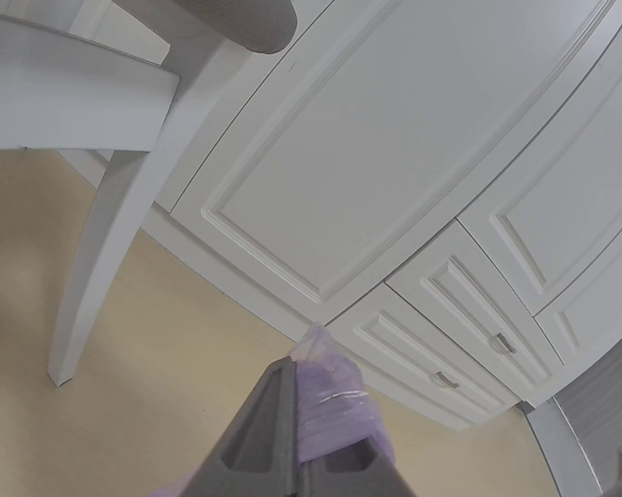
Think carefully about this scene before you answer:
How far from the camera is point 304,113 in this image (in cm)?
40.2

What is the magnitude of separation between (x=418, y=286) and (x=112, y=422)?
558mm

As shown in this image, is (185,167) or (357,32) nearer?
(357,32)

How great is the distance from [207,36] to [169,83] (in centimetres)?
2.6

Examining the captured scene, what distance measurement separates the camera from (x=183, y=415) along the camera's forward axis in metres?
0.350

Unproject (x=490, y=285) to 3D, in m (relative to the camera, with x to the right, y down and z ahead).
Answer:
(0.385, 0.085, 0.536)

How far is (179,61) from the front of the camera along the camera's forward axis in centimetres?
9.8

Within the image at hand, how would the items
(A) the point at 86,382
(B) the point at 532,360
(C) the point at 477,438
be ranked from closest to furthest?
(A) the point at 86,382
(B) the point at 532,360
(C) the point at 477,438

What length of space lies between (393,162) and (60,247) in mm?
576

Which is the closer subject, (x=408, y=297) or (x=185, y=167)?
(x=185, y=167)

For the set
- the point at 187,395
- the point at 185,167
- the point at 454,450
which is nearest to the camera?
the point at 187,395

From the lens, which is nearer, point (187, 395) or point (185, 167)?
point (187, 395)

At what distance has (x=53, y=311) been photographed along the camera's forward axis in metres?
0.295

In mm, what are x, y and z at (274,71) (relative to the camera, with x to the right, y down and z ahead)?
(-53, -270, 370)

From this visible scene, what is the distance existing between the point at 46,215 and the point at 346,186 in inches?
21.17

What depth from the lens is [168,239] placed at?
0.532 metres

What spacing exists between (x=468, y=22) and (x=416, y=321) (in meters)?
0.580

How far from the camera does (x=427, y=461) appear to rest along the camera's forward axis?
648 millimetres

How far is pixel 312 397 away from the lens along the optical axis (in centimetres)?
7.7

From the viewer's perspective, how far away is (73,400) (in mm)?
249

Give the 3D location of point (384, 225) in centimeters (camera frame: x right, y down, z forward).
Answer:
(13.2, -4.0, 48.8)

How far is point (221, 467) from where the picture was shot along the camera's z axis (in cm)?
4.9

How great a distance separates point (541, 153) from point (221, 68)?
562mm
